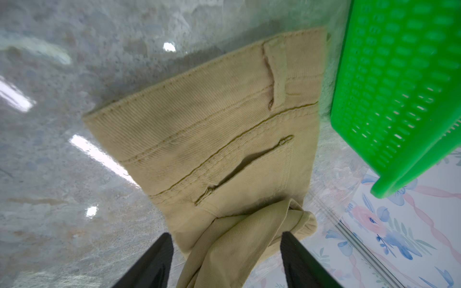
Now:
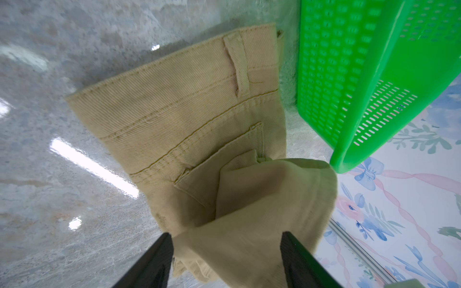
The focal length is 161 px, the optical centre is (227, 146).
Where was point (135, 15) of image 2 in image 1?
[163, 19]
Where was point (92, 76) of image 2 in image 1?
[112, 90]
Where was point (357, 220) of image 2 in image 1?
[377, 234]
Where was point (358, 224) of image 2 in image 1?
[378, 238]
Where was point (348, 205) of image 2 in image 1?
[368, 217]
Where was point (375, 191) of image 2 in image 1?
[404, 206]
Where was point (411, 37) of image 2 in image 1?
out of view
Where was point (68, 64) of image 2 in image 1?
[86, 77]
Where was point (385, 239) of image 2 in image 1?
[411, 258]
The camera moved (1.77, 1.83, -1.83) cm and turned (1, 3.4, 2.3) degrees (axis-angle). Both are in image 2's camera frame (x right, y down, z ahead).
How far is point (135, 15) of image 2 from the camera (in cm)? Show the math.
Same point in image 1: (163, 19)
Lens distortion: small, but non-square pixels can throw off triangulation
Depth by eye ≈ 10.6 cm
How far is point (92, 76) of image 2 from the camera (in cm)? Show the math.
Same point in image 1: (112, 90)
Lens distortion: small
Without the rotation = (112, 90) rotated by (-1, -3.4, -2.3) degrees = (95, 96)
Shift in y = 96 - 76 = 20 px
Pixels from centre = 96 - 146 = -50 px
Depth = (focal length * move down - pixels from centre * move ahead) / shift = (161 * 1.83 - (-50) * (-1.83)) / 20 = (294.63 - 91.5) / 20 = 203.13 / 20 = 10.2 cm
